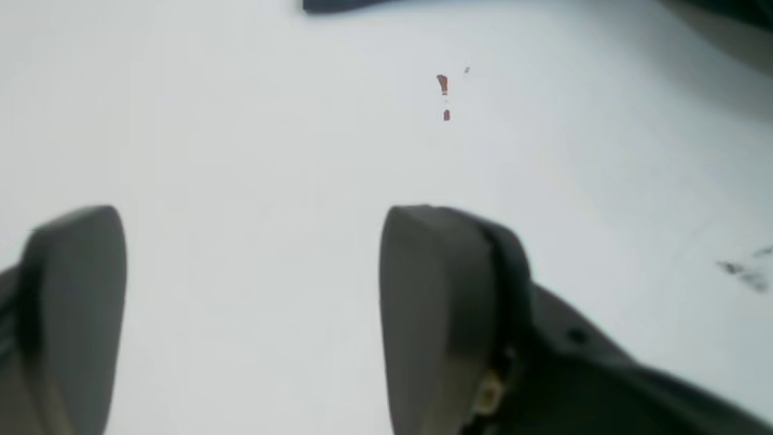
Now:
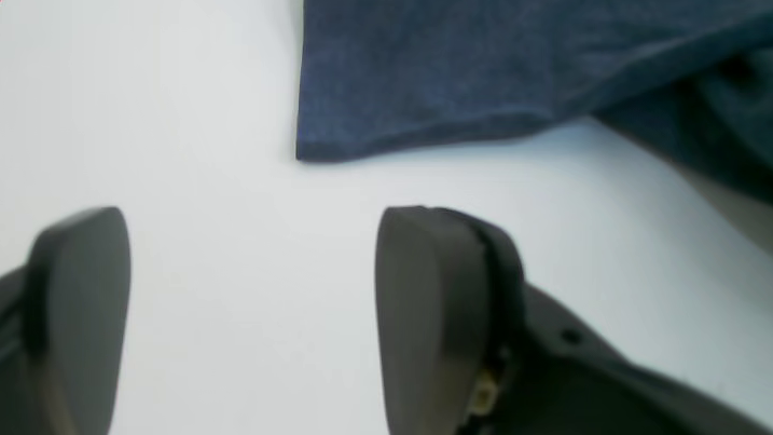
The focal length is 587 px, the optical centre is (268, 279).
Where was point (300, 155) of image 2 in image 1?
[306, 7]
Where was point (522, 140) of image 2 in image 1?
out of view
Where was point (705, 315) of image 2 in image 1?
[671, 116]
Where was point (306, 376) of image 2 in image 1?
[311, 187]
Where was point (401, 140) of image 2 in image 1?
out of view
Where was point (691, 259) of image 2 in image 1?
[662, 71]
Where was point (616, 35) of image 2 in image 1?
out of view
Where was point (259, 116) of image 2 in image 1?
out of view
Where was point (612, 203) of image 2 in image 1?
[593, 29]
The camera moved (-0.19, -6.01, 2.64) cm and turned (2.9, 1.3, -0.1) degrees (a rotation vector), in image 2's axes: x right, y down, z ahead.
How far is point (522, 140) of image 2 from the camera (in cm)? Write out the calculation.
Match in image 1: out of view, so can't triangulate
Depth by eye ~ 23.3 cm
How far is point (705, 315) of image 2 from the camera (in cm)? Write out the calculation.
Match in image 1: (671, 116)
Lens distortion: small
Corrected for the turn = (671, 116) rotated by (-2.9, -1.3, 0.1) degrees = (647, 150)
Shift in y = 150 - 315 = -165 px
Pixels from centre = 150 - 279 = -129 px
Depth = (focal length * move down - pixels from centre * move ahead) / shift = (587 * (-6.01) - (-129) * 2.64) / (-165) = (-3527.87 - (-340.56)) / (-165) = -3187.31 / (-165) = 19.3 cm
